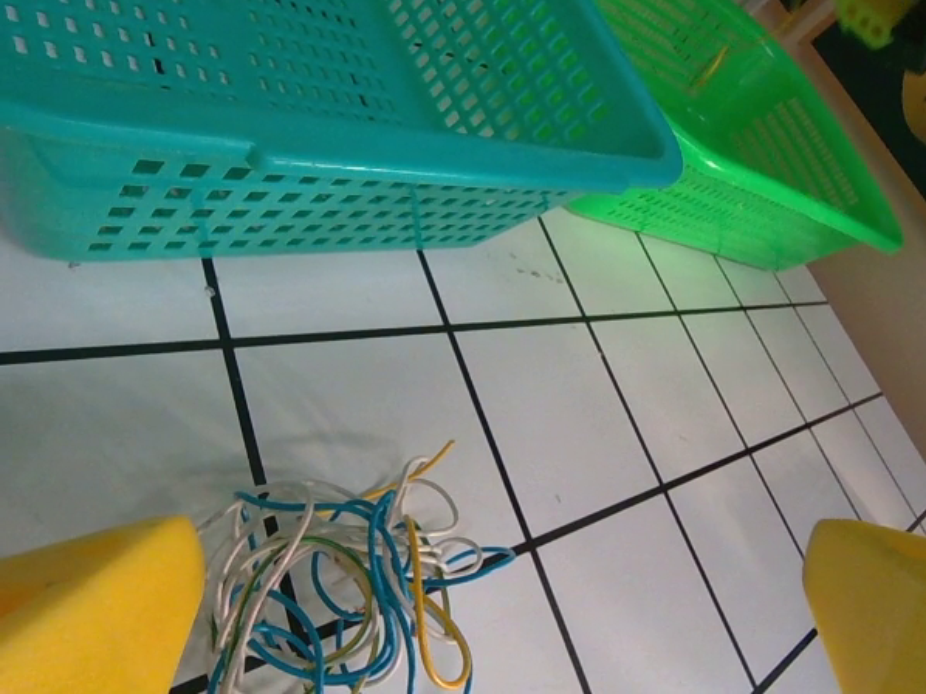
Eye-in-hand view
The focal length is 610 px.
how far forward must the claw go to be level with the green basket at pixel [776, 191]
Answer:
28.2 cm
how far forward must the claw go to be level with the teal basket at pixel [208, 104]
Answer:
5.9 cm
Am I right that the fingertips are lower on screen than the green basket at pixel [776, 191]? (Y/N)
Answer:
Y
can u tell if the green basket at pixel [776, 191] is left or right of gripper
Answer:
right
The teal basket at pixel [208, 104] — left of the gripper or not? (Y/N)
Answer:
Y
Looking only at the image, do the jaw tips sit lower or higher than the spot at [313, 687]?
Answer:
higher
